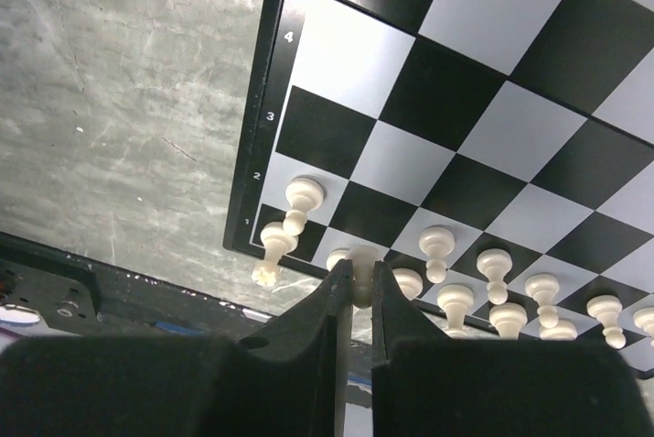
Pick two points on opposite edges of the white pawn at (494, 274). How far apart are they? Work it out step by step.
Actual size ≈ 2.4 cm
Endpoints: (494, 249), (494, 303)
Apparent size = 303 - 249 = 54 px
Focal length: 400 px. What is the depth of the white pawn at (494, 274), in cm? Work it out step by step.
Depth = focal length * actual size / apparent size = 400 * 2.4 / 54 = 17.8 cm
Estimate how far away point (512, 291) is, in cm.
20.4
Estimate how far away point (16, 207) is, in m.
0.232
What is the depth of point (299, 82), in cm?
13.5
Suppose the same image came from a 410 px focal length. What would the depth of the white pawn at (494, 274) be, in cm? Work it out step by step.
Depth = focal length * actual size / apparent size = 410 * 2.4 / 54 = 18.2 cm
